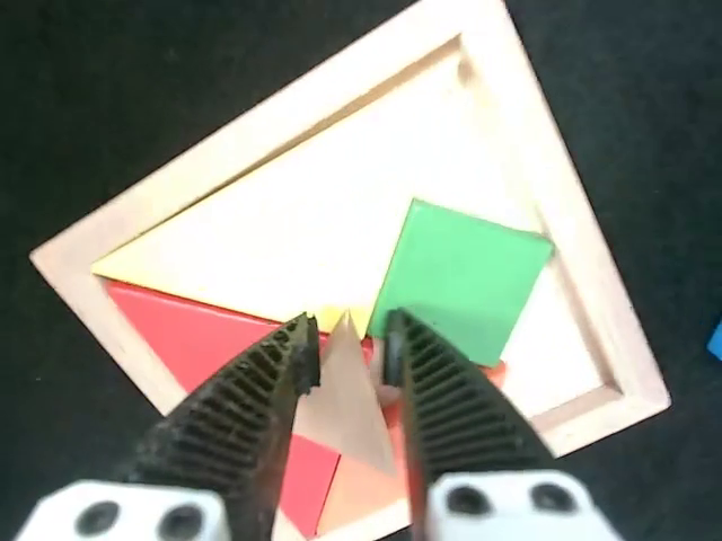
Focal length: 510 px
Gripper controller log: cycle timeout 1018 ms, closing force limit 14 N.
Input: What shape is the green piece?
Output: The green piece is a four-sided, square-like shape.
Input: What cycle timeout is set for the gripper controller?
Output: 1018 ms
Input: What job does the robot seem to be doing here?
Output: Assembling a tangram-style puzzle
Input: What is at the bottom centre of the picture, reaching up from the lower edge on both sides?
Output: It is a pair of dark gripper fingers.
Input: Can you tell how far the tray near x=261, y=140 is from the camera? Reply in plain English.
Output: The depth is 12.0cm.
